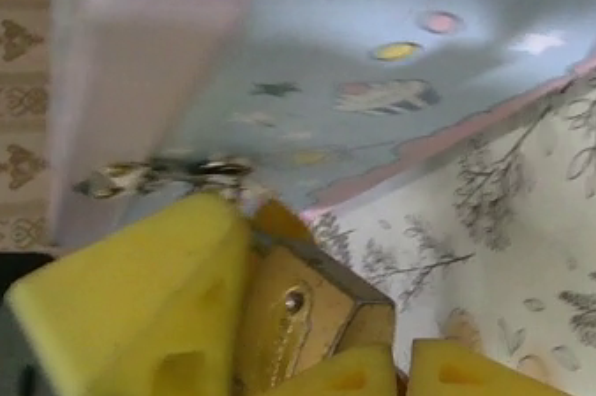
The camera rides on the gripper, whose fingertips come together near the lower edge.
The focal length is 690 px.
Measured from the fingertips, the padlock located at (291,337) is 0.022 m away.
